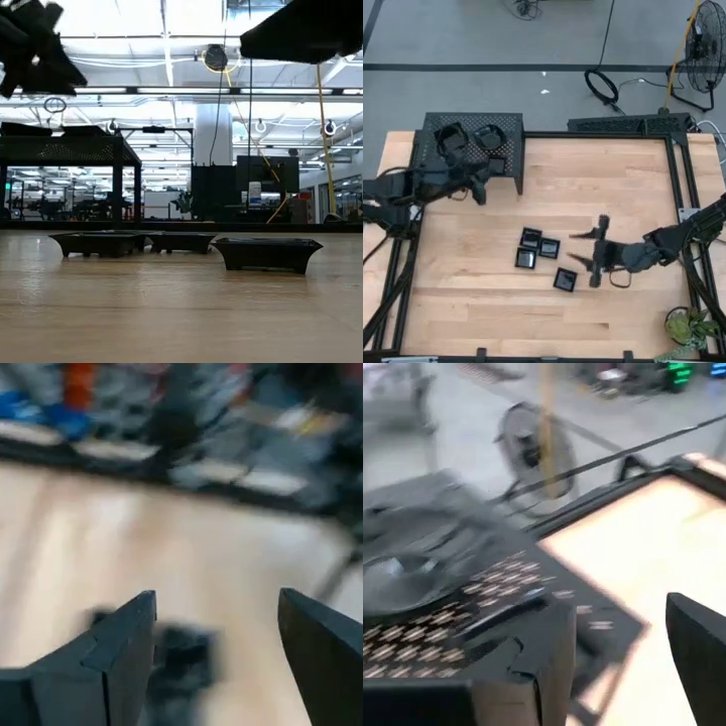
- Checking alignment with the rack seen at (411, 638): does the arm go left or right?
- left
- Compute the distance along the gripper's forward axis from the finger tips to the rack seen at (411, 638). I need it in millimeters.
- 44 mm
